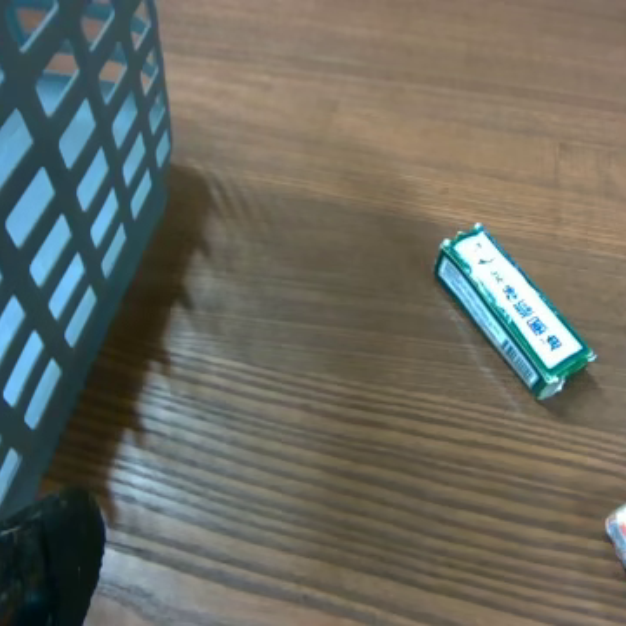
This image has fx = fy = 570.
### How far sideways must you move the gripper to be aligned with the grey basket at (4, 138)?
The lateral move that lines the hand up with the grey basket at (4, 138) is 0.11 m left.

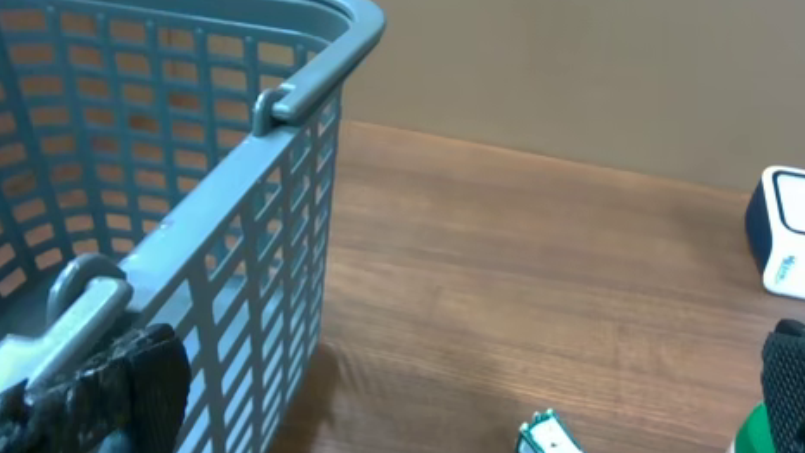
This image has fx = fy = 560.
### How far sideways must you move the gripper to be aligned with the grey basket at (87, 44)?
The lateral move that lines the hand up with the grey basket at (87, 44) is 0.26 m left.

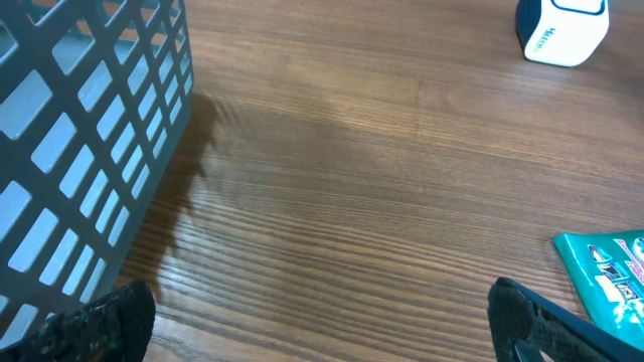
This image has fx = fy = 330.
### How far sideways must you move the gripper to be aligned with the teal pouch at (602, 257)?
The lateral move that lines the hand up with the teal pouch at (602, 257) is 0.24 m right.

